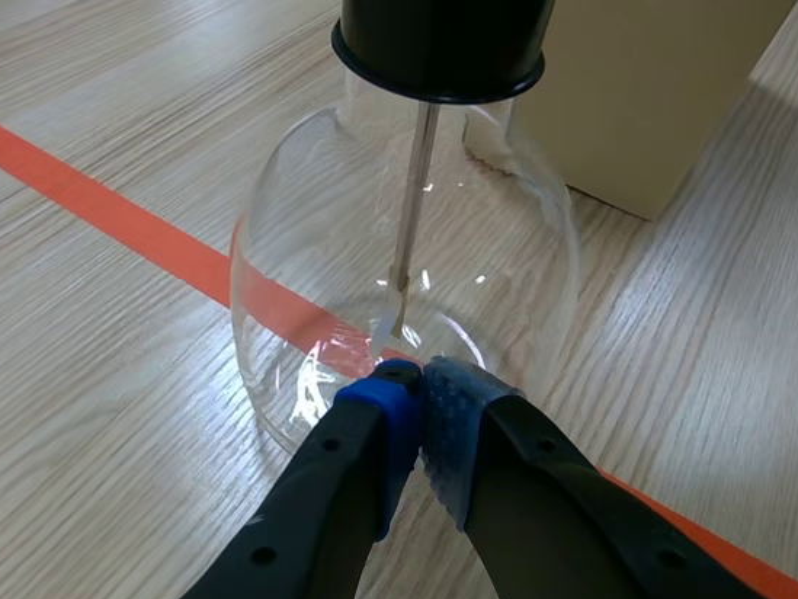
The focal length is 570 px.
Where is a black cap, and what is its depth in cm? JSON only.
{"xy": [451, 51], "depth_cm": 9.0}
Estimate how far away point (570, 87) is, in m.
0.238
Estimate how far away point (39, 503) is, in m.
0.168
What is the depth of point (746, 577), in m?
0.168
